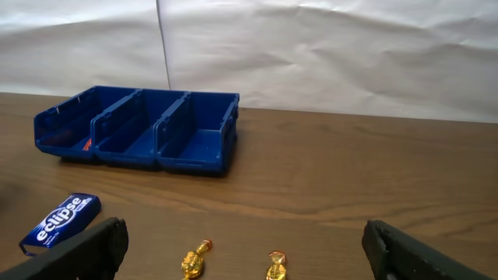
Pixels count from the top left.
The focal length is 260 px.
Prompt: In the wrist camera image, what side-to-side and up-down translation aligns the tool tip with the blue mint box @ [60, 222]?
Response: 21.3 centimetres to the left, then 13.9 centimetres down

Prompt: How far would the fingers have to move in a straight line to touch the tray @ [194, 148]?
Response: 37.3 centimetres

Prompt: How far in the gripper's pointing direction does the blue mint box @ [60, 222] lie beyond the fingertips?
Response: 13.0 centimetres

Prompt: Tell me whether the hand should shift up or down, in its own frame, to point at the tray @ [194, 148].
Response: down

